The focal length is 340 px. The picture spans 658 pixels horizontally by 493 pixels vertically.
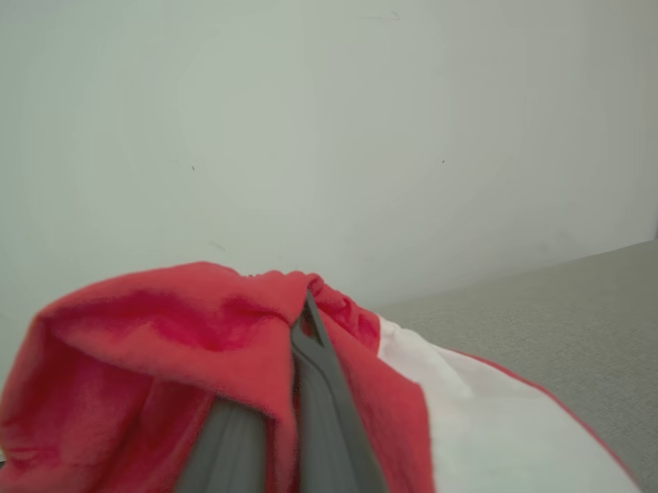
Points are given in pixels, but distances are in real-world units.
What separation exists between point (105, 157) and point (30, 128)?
0.122m

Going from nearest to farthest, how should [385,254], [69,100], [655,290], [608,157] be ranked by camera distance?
1. [655,290]
2. [69,100]
3. [385,254]
4. [608,157]

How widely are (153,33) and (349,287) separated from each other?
603 mm

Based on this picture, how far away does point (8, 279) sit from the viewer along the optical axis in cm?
53.7

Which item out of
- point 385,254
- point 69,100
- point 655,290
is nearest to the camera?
point 655,290

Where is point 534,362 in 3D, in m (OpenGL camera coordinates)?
(0.211, -0.120, -0.357)

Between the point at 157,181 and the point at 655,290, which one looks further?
the point at 157,181

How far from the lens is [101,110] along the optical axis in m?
0.541

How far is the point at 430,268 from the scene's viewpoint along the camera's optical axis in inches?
32.53

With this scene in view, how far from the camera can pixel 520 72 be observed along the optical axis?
0.766m

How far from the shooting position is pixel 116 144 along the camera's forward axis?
55.9cm

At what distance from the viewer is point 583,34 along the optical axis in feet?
2.593

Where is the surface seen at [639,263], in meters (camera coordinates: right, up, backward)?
(0.472, -0.027, -0.542)

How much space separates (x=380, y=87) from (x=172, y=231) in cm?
49.0

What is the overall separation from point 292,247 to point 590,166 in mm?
767

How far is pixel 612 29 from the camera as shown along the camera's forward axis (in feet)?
2.668

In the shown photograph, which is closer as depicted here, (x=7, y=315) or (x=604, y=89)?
(x=7, y=315)

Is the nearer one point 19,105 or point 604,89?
point 19,105

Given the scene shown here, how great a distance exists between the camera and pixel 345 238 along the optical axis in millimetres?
745

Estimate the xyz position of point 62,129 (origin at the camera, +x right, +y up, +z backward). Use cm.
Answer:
(-44.9, 20.1, -52.5)

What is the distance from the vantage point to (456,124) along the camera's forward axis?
0.752 meters

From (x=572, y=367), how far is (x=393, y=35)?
622 mm

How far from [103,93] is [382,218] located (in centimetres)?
57.4
